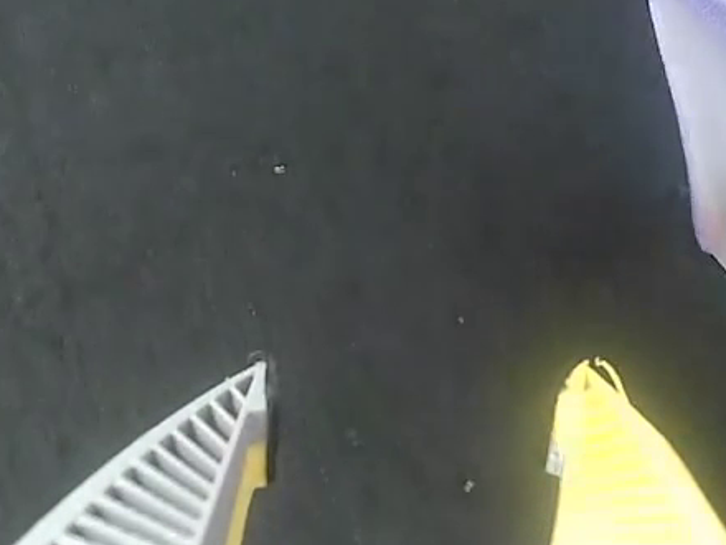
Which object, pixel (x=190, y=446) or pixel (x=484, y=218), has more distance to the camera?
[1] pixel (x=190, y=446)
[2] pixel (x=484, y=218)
[2]

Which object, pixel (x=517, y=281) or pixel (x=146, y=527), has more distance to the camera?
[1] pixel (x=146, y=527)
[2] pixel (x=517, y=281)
[2]

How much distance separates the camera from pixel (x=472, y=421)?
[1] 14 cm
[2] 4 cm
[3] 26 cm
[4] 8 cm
[3]

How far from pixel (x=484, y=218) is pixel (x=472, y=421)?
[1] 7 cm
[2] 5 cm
[1]

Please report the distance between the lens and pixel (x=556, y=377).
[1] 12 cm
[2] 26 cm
[2]

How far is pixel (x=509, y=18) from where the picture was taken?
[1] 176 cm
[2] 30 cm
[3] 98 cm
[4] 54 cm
[2]

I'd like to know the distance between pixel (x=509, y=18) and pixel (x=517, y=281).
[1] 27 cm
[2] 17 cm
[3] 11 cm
[3]

